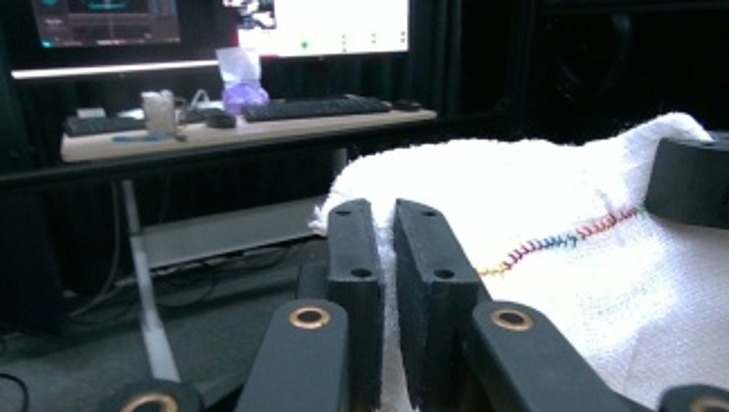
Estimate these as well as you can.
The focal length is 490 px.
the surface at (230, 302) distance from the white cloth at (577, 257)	6.1 ft.
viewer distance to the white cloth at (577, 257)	0.4 ft.
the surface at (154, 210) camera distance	5.9 ft.
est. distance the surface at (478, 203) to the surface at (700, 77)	4.2 ft.
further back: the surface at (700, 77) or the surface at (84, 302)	The surface at (84, 302).
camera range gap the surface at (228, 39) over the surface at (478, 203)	4.5 ft.
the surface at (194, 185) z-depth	6.4 ft.
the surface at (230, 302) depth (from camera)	6.1 ft.
